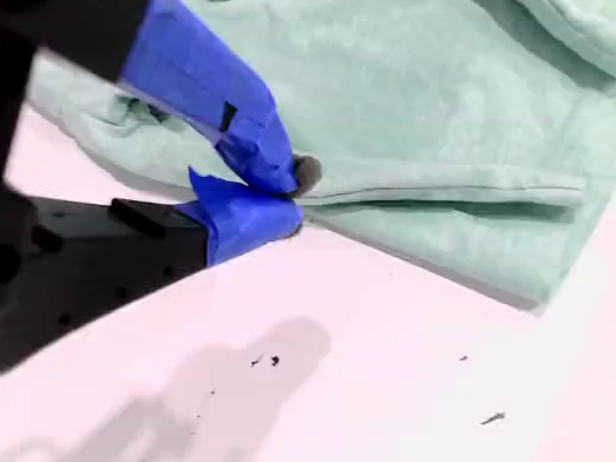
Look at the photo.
**What is the depth value of the spot at (157, 394)?**
Estimated at 7.3 in.

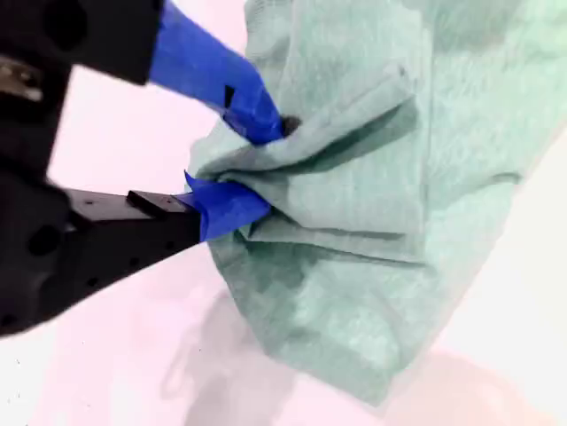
**What is the depth value of the spot at (224, 14)?**
Estimated at 9.8 in.

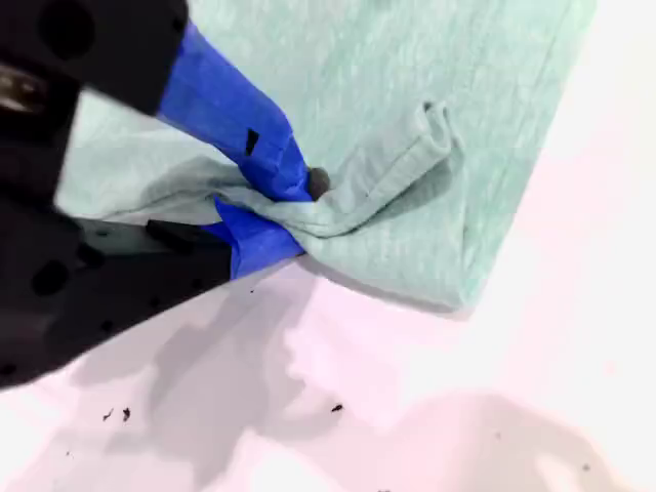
**What is the depth value of the spot at (531, 125)?**
Estimated at 4.9 in.

